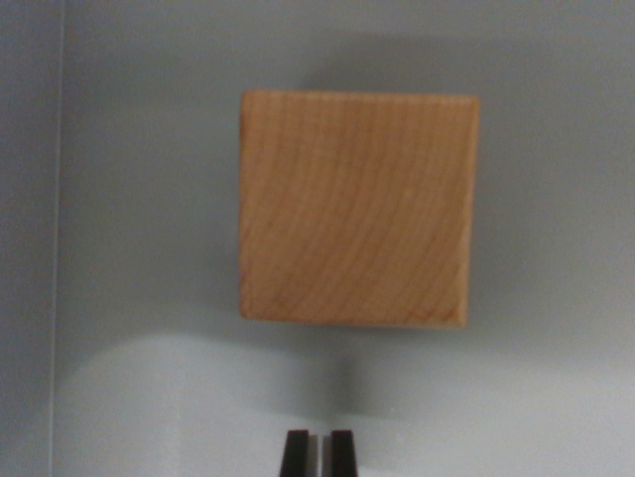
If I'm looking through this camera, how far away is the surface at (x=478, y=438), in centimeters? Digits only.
16.0
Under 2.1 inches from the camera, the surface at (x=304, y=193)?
no
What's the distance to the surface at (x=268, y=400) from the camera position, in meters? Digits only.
0.162
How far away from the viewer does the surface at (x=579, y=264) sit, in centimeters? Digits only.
15.5
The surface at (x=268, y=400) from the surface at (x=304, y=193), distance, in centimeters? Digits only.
6.9
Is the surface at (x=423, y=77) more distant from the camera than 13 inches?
no
